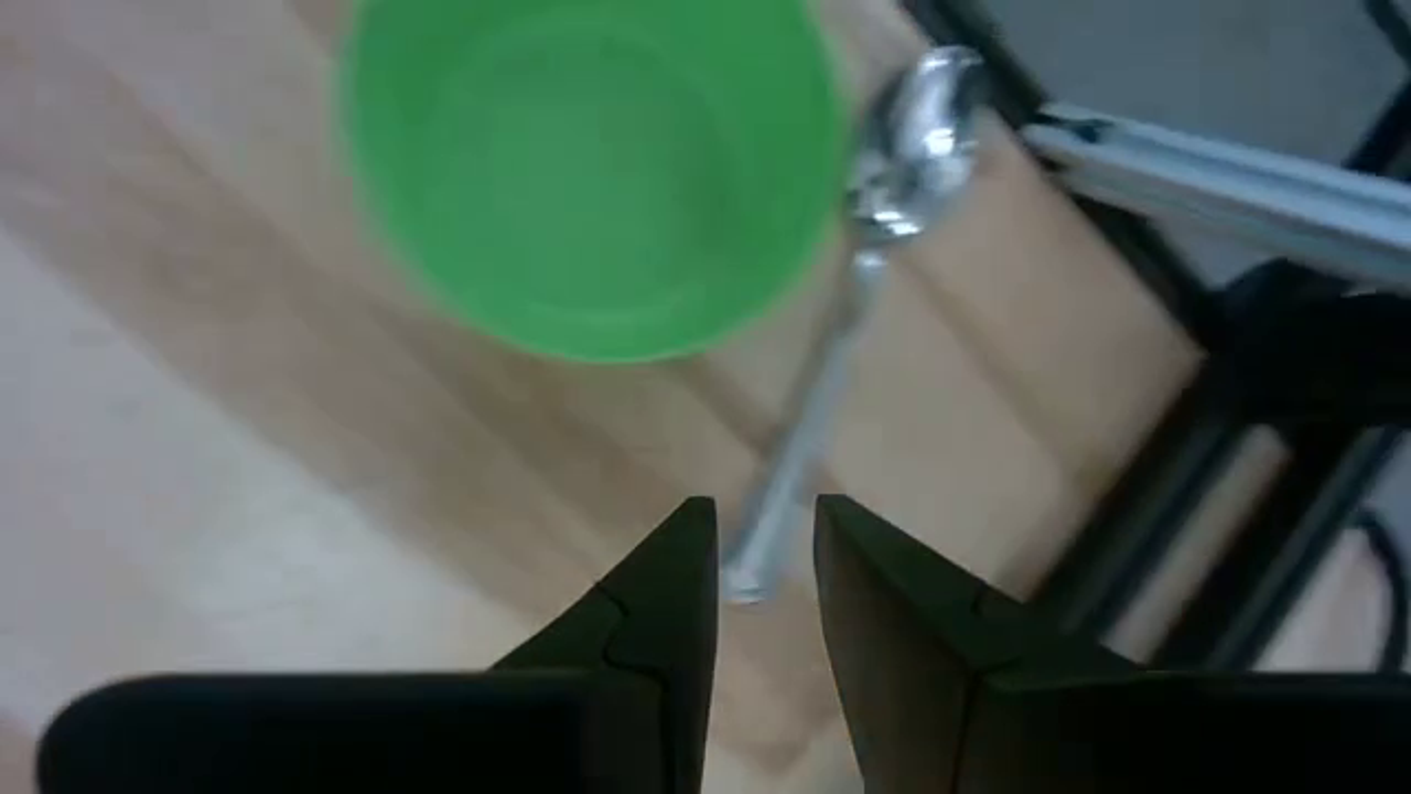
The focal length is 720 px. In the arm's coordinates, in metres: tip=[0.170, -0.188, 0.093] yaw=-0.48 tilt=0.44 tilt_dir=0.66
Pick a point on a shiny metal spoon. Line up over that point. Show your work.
Shiny metal spoon: at (913, 164)
Where the gripper would land: (676, 485)
Offset right in the picture ≈ 0.070 m
Offset up in the picture ≈ 0.096 m
Picture right, in the arm's axes = (cos(yaw), sin(yaw)) = (cos(-0.48), sin(-0.48)) = (0.887, -0.462)
Picture up, in the arm's axes = (-sin(yaw), cos(yaw)) = (0.462, 0.887)
Move = offset right · picture right + offset up · picture up = 0.070 · (0.887, -0.462) + 0.096 · (0.462, 0.887) = (0.106, 0.053) m
New position = tip + move = (0.170, -0.188) + (0.106, 0.053) = (0.276, -0.135) m
Length of the move = √(0.106² + 0.053²) = 0.119 m
Already lined up (within 0.02 m)? 0.119 ≥ 0.02, so no
